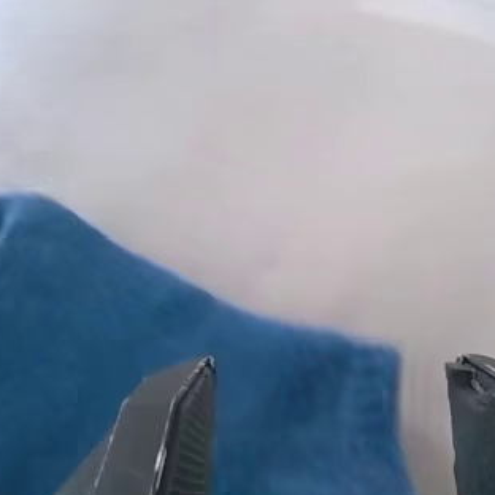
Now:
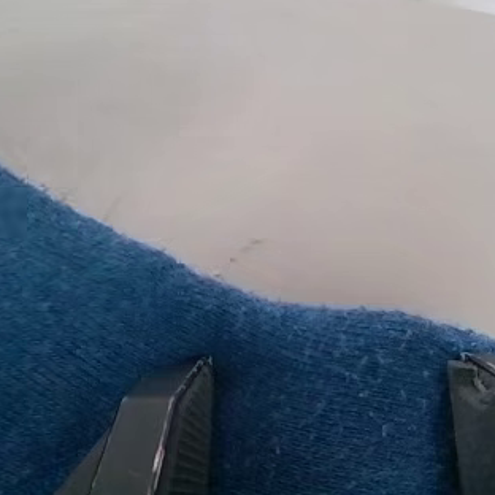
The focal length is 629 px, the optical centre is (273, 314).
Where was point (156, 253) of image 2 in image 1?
[187, 291]
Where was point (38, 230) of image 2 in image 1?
[125, 274]
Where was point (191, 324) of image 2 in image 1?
[202, 333]
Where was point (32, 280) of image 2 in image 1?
[120, 303]
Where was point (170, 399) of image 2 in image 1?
on the gripper
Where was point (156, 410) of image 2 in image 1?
on the gripper
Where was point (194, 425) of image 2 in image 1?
on the gripper
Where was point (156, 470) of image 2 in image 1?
on the gripper
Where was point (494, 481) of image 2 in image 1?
on the gripper
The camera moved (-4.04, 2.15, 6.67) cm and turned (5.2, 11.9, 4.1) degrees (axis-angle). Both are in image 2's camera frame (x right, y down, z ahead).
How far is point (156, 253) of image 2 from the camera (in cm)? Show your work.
Same point in image 1: (187, 291)
Lens distortion: small
Corrected for the turn = (187, 291) rotated by (-5.2, -11.9, -4.1) degrees = (48, 360)
Shift in x = 48 - 156 = -108 px
Pixels from centre = 48 - 273 = -225 px
Depth = (focal length · move right - pixels from centre · move ahead) / shift = (629 · (-4.04) - (-225) · 6.67) / (-108) = (-2541.16 - (-1500.75)) / (-108) = -1040.41 / (-108) = 9.6 cm
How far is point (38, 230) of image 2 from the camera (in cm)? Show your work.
Same point in image 1: (125, 274)
Lens distortion: small
Corrected for the turn = (125, 274) rotated by (-5.2, -11.9, -4.1) degrees = (-23, 347)
Shift in y = 347 - 230 = 117 px
Pixels from centre = 347 - 314 = 33 px
Depth = (focal length · move down - pixels from centre · move ahead) / shift = (629 · 2.15 - 33 · 6.67) / 117 = (1352.35 - 220.11) / 117 = 1132.24 / 117 = 9.7 cm
